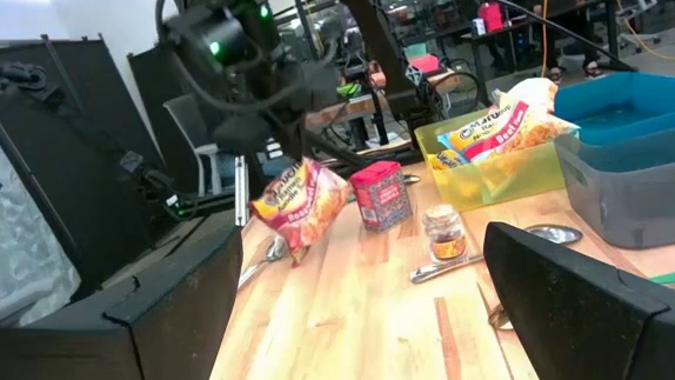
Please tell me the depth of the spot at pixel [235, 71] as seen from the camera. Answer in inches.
approximately 15.2in
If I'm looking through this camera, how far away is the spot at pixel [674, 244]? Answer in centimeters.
approximately 34.3cm
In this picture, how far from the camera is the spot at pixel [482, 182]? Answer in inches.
approximately 19.5in
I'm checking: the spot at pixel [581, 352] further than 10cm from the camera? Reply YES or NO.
NO
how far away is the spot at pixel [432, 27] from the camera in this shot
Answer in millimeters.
approximately 3874mm
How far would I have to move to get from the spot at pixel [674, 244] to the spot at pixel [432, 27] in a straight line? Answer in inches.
approximately 156.9in
